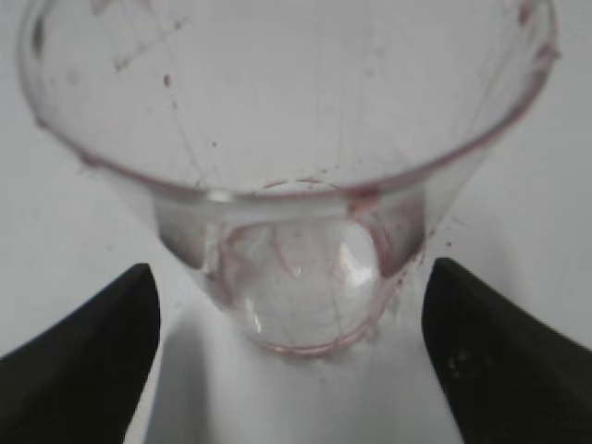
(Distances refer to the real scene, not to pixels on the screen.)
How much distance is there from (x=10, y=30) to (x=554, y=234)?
238mm

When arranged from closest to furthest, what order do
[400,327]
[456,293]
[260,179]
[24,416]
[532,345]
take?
[24,416] → [532,345] → [456,293] → [400,327] → [260,179]

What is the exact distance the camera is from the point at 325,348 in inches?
4.93

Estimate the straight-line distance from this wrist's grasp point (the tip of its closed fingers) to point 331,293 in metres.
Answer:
0.016

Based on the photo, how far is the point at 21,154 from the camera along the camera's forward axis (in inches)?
6.61

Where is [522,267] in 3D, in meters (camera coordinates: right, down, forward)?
(0.066, 0.019, 0.136)

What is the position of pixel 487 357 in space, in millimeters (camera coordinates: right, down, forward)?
(38, 30, 91)

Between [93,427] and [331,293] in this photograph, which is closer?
[93,427]

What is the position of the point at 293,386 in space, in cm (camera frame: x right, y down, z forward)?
(-0.1, 4.8, 12.1)

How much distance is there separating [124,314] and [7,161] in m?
0.105

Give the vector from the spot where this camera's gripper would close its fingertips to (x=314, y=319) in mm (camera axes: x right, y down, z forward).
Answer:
(6, 7, 8)

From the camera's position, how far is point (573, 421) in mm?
64

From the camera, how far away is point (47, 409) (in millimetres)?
67

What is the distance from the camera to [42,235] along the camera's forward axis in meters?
0.149

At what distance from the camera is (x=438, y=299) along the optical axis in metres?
0.112

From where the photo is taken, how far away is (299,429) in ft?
0.377

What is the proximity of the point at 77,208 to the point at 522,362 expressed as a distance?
0.138 m

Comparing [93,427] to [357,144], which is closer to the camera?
[93,427]

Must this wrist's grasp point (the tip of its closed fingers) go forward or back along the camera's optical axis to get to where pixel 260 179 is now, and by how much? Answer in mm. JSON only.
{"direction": "forward", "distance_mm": 36}

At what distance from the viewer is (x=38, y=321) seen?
0.133m

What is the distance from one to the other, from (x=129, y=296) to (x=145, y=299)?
0.010 meters

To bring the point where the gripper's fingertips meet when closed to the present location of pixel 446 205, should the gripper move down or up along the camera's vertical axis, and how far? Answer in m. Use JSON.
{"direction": "up", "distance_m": 0.025}

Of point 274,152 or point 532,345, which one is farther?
point 274,152

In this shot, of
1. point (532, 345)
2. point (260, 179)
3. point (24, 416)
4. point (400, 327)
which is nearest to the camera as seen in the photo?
point (24, 416)

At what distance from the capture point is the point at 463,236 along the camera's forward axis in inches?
5.59

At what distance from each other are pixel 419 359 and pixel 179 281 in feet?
0.238

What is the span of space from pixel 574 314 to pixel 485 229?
0.108 feet
